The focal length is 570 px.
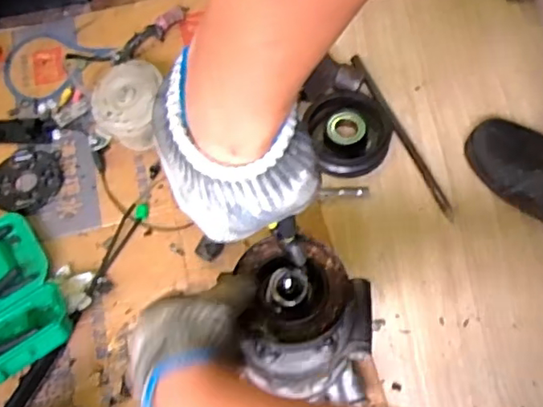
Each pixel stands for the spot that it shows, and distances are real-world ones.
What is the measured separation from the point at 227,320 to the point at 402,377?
30.7 cm

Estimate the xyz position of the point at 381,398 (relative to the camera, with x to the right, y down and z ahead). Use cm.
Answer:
(11.5, 20.4, 60.2)

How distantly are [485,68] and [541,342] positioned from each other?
1.219 feet

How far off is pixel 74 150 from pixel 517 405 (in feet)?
1.992

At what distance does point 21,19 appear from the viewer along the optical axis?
0.889 meters

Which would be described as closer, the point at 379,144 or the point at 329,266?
the point at 329,266

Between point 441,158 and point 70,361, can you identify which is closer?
point 70,361

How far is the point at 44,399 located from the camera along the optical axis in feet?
2.023

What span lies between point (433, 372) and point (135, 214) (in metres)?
0.390

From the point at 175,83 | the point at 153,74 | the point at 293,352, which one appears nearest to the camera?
the point at 175,83

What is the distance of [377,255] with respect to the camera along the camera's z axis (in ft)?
2.218

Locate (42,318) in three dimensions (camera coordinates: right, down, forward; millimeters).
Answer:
(-255, 128, 636)

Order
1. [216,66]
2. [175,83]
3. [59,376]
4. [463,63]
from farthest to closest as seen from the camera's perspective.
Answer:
[463,63] → [59,376] → [175,83] → [216,66]

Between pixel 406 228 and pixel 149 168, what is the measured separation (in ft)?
1.093

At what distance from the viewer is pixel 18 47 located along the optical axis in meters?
0.851

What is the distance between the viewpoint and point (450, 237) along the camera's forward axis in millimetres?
683

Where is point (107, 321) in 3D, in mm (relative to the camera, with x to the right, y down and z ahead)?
(-186, 134, 647)

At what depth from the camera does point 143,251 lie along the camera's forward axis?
2.239ft

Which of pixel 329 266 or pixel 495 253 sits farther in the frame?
pixel 495 253

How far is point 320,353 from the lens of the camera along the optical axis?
0.466 metres

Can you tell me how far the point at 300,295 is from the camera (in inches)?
18.13

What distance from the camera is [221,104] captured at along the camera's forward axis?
0.249 meters

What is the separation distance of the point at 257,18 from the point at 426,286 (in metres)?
0.506
